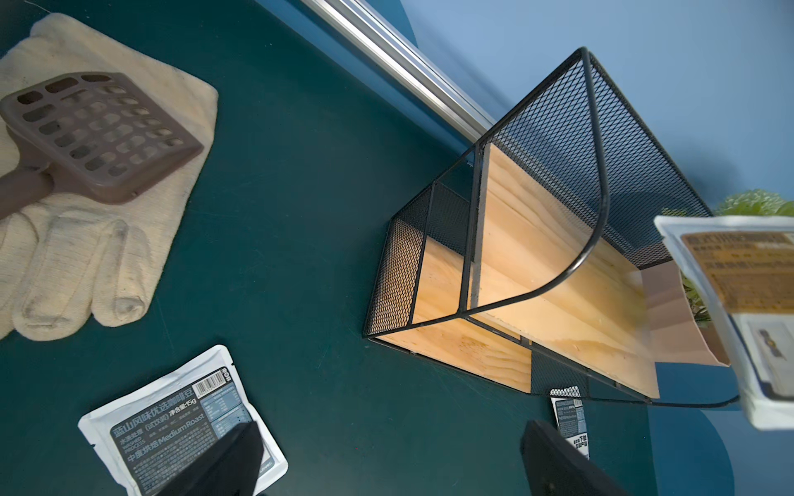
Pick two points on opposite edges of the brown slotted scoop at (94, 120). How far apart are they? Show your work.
Actual size: about 10.7 cm
Endpoints: (89, 72), (104, 202)
Apparent size = sqrt((104 - 89)^2 + (202 - 72)^2) = 131 px
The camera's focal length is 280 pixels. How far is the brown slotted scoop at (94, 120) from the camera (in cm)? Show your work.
Depth = focal length * actual size / apparent size = 280 * 10.7 / 131 = 22.9 cm
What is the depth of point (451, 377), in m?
0.37
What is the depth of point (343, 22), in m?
0.32
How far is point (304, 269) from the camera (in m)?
0.30
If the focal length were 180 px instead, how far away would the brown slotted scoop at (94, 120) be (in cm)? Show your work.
Depth = focal length * actual size / apparent size = 180 * 10.7 / 131 = 14.7 cm
